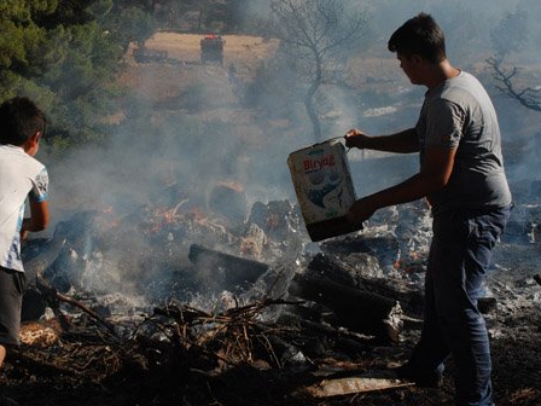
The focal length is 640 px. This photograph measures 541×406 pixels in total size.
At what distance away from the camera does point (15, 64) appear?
13.6 meters

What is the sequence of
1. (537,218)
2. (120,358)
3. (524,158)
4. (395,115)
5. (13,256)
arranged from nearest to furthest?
1. (13,256)
2. (120,358)
3. (537,218)
4. (524,158)
5. (395,115)

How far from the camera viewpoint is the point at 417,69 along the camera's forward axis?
3561 millimetres

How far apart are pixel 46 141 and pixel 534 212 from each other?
36.3ft

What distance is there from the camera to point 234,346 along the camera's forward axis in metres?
4.28

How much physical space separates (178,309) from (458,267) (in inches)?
73.4

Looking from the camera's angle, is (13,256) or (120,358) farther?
(120,358)

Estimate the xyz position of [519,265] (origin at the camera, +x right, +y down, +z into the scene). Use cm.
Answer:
(314, 79, 814)

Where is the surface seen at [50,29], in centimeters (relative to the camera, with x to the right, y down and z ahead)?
(-511, -402, 1456)

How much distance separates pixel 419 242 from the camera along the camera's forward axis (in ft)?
30.5

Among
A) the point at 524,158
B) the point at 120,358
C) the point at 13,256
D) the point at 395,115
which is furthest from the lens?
the point at 395,115

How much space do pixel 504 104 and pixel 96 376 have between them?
926 inches

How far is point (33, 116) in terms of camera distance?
3557 mm

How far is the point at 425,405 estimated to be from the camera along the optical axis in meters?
3.95

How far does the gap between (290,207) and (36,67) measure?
713 centimetres

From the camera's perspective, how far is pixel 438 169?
3.32 meters

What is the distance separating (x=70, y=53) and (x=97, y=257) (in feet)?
28.3

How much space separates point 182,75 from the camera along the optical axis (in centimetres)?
2718

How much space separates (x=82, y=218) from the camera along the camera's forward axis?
28.3ft

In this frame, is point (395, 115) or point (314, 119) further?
point (395, 115)

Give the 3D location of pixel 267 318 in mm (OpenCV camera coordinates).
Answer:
(-30, 1115, 6147)

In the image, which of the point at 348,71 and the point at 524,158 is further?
the point at 348,71

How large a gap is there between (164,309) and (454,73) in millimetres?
2486
